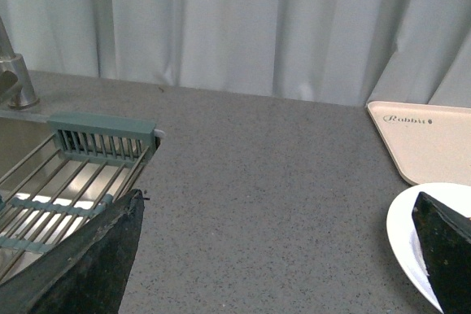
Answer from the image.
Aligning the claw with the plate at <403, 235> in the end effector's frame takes seventeen centimetres right and twenty-one centimetres down.
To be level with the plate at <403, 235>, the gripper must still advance nineteen centimetres.
